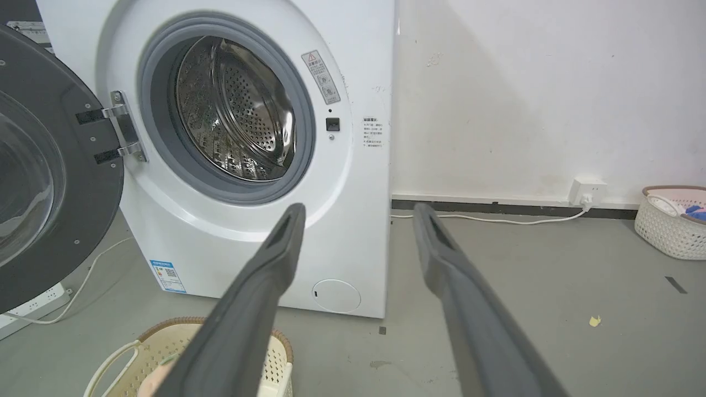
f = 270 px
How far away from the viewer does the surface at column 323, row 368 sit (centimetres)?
I'd estimate 56.5 cm.

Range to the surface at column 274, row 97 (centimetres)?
About 78.2 cm.

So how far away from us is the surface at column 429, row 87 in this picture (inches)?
About 33.9 in from the camera.

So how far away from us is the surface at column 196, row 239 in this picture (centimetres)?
59.9 cm or so.

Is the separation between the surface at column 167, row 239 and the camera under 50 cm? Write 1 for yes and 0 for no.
0

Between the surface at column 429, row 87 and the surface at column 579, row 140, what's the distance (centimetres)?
They're about 52.3 cm apart.

